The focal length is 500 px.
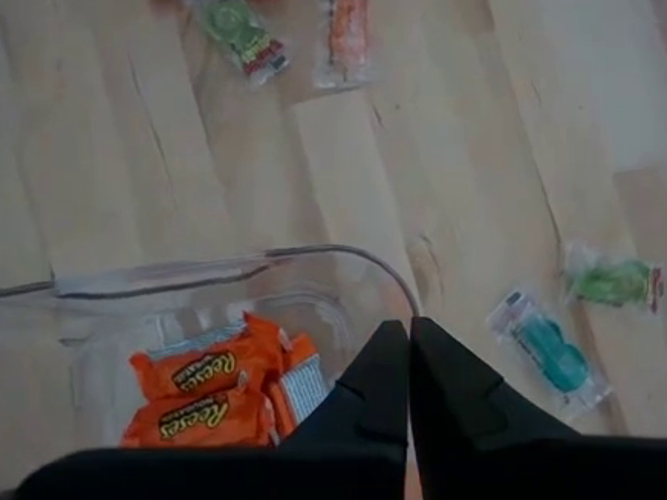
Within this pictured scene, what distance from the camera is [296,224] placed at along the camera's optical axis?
277 millimetres

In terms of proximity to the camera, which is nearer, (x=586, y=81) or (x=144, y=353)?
(x=144, y=353)

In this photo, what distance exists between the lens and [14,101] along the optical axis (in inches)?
10.68

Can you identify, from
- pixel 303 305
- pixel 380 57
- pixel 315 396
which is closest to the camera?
pixel 315 396

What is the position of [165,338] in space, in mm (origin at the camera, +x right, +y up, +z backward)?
(-88, -47, -263)

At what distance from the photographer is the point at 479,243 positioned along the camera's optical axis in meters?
0.286

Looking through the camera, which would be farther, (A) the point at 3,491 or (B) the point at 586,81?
(B) the point at 586,81

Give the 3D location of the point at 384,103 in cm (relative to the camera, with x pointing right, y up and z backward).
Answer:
(3.0, 8.6, -29.1)

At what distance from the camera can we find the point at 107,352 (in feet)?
0.854

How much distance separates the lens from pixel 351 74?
0.952 feet

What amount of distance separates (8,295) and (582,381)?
1.015 ft

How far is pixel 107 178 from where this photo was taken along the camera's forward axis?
271mm

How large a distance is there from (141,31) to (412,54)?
6.13 inches

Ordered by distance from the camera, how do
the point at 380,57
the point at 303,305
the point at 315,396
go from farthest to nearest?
the point at 380,57
the point at 303,305
the point at 315,396

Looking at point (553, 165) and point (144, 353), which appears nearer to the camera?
point (144, 353)

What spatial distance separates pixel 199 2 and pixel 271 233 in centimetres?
13.7

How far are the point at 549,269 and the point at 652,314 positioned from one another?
69 mm

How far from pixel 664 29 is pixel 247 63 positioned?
0.269 m

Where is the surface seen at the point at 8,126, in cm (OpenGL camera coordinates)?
(-17.4, 6.6, -27.0)

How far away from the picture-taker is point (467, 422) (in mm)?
62

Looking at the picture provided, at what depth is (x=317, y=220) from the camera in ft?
0.914

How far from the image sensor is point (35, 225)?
26.5 centimetres

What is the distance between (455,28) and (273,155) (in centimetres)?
13.7
